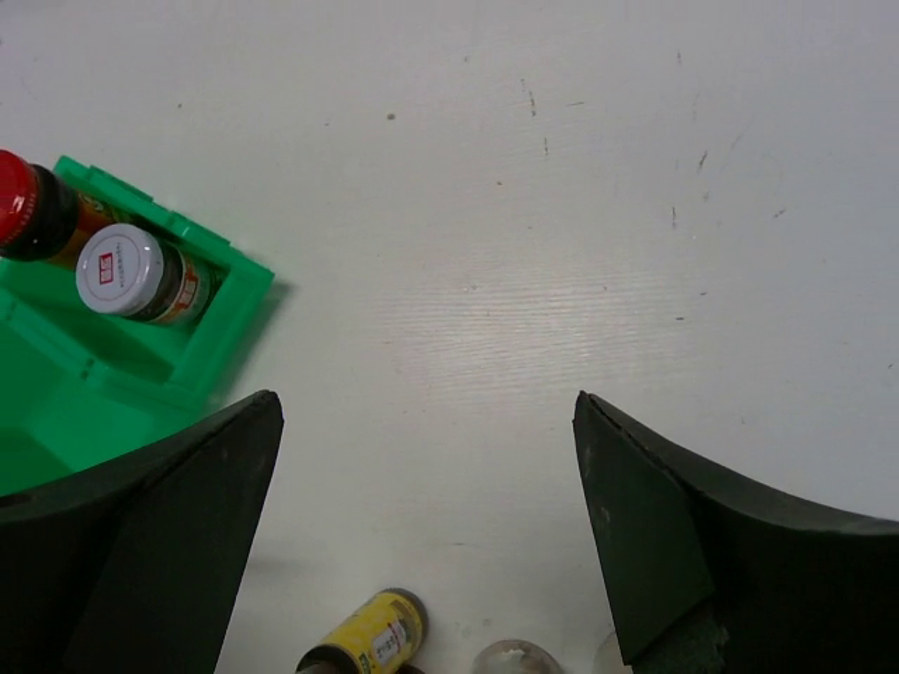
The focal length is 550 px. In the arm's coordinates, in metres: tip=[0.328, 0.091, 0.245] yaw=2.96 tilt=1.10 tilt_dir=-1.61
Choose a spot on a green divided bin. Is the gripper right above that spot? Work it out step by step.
Green divided bin: pixel (99, 386)
Where the gripper would land: (533, 435)
Offset right in the image ≈ -0.282 m
Offset up in the image ≈ 0.028 m
Image right, in the arm's axes = (cos(yaw), sin(yaw)) = (cos(2.96), sin(2.96)) = (-0.984, 0.181)
Image up, in the arm's axes = (-sin(yaw), cos(yaw)) = (-0.181, -0.984)
Move = offset right * image right + offset up * image up = -0.282 * (-0.984, 0.181) + 0.028 * (-0.181, -0.984) = (0.272, -0.079) m
Goal = tip + move = (0.328, 0.091) + (0.272, -0.079) = (0.600, 0.012) m
Distance to move = sqrt(0.272^2 + (-0.079)^2) = 0.283 m
Lined up (within 0.02 m)? 0.283 >= 0.02, so no
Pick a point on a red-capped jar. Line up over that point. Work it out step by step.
Red-capped jar: pixel (48, 221)
Where the gripper would land: (533, 435)
Offset right in the image ≈ -0.296 m
Offset up in the image ≈ 0.132 m
Image right, in the arm's axes = (cos(yaw), sin(yaw)) = (cos(2.96), sin(2.96)) = (-0.984, 0.181)
Image up, in the arm's axes = (-sin(yaw), cos(yaw)) = (-0.181, -0.984)
Move = offset right * image right + offset up * image up = -0.296 * (-0.984, 0.181) + 0.132 * (-0.181, -0.984) = (0.267, -0.183) m
Goal = tip + move = (0.328, 0.091) + (0.267, -0.183) = (0.595, -0.092) m
Distance to move = sqrt(0.267^2 + (-0.183)^2) = 0.324 m
Already lined up (within 0.02 m)? 0.324 >= 0.02, so no
